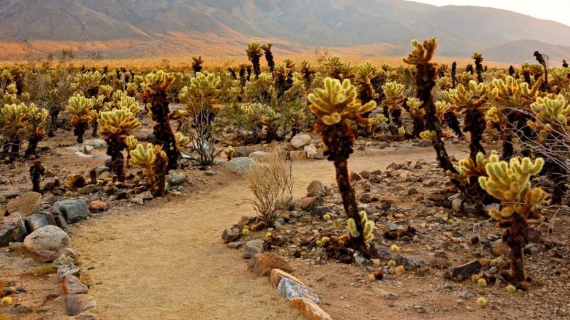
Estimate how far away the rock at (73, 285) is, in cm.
525.8
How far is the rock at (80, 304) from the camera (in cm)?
488.3
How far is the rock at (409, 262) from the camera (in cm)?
568.4
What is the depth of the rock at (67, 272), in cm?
574.4
